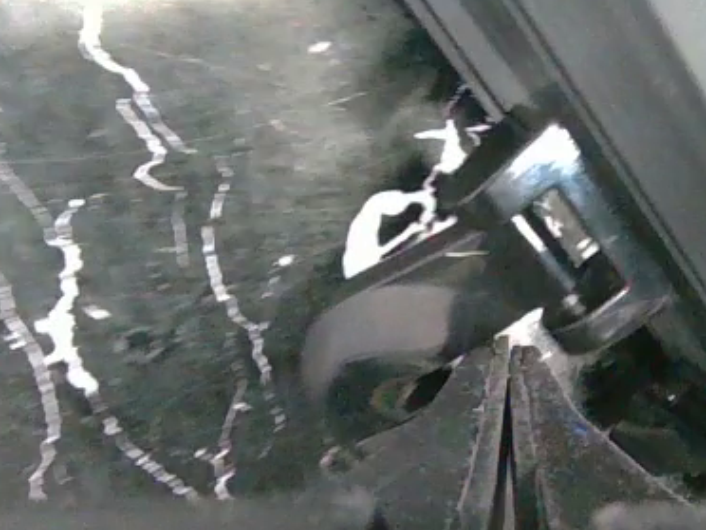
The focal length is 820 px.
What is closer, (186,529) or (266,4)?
(186,529)

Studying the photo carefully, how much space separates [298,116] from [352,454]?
6.7 cm

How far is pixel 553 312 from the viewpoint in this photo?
0.124m

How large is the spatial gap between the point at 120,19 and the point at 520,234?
0.244ft

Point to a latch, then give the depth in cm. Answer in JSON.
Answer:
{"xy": [564, 228], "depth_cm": 12.3}

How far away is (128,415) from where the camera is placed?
6.31 inches

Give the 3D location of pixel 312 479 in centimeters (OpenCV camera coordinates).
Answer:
(-0.7, 4.3, 17.0)

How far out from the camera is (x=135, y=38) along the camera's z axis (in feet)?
0.470

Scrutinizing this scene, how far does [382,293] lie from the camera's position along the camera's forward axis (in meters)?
0.136

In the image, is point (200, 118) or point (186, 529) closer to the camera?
point (186, 529)

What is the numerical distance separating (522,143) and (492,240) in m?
0.016

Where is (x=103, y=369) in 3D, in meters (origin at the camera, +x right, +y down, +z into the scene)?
(-0.043, 0.019, 0.157)

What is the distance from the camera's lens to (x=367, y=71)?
5.91 inches

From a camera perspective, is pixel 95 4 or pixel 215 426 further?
pixel 215 426

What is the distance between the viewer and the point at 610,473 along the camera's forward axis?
0.083 meters

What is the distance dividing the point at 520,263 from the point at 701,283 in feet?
0.105

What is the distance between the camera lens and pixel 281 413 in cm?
16.5

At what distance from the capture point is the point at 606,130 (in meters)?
0.087
